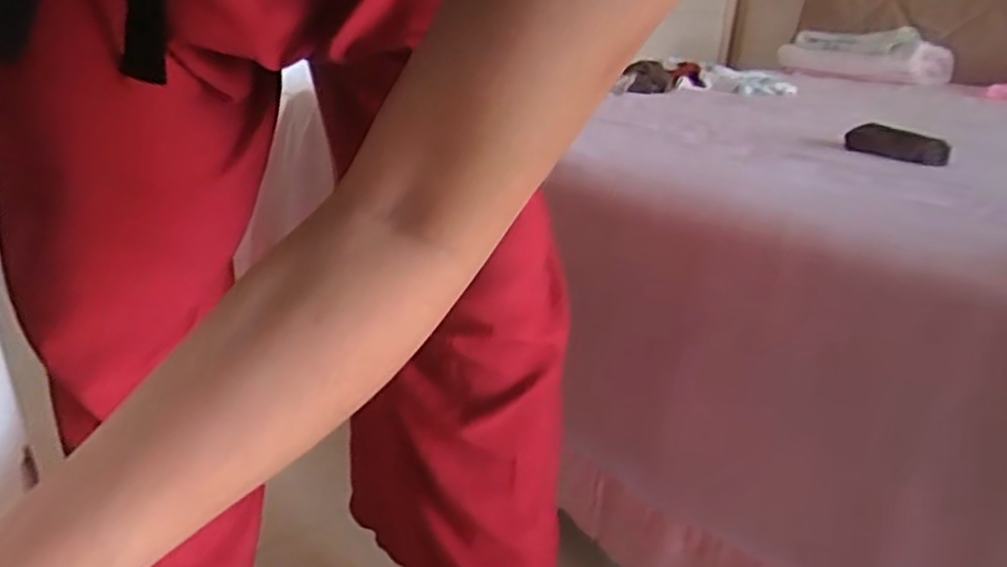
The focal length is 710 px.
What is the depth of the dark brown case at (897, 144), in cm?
85.2
